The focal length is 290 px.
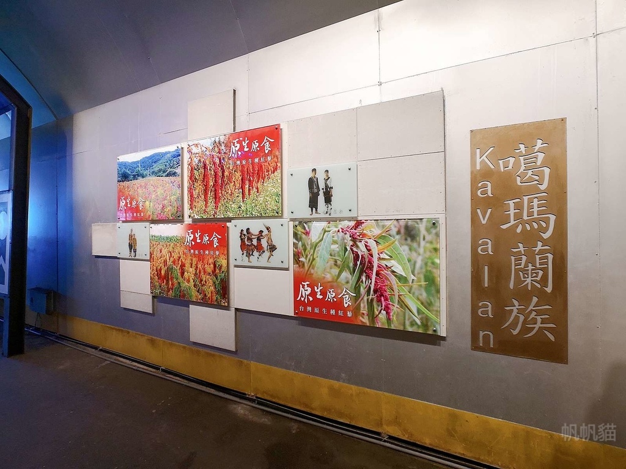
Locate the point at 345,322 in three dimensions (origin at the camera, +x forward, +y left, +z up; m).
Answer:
(2.36, -0.27, -0.72)

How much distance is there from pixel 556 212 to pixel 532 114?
642 millimetres

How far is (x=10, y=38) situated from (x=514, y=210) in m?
6.40

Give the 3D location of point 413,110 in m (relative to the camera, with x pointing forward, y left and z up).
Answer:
(2.11, -0.73, 0.90)

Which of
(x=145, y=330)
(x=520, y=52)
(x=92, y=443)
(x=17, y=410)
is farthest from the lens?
(x=145, y=330)

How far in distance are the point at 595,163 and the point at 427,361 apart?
5.39 ft

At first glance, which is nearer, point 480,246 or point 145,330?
point 480,246

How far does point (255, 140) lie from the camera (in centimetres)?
272

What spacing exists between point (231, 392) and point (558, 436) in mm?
2632

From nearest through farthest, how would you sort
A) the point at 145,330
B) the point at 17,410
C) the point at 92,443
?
1. the point at 92,443
2. the point at 17,410
3. the point at 145,330

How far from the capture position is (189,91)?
321 centimetres

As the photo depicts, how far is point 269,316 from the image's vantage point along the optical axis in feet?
9.02

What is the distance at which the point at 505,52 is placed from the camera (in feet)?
6.24

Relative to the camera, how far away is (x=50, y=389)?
309cm

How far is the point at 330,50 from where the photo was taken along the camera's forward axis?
2.44 meters

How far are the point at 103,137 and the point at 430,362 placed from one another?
15.7 ft

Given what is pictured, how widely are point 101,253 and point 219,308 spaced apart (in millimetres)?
2223

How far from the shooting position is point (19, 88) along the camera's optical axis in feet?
14.9

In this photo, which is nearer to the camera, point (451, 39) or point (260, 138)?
point (451, 39)

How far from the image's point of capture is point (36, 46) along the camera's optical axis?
3.91m

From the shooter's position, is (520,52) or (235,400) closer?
(520,52)

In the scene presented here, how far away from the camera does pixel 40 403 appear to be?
9.30ft

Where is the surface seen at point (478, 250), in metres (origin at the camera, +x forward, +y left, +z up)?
(1.96, -1.13, -0.11)
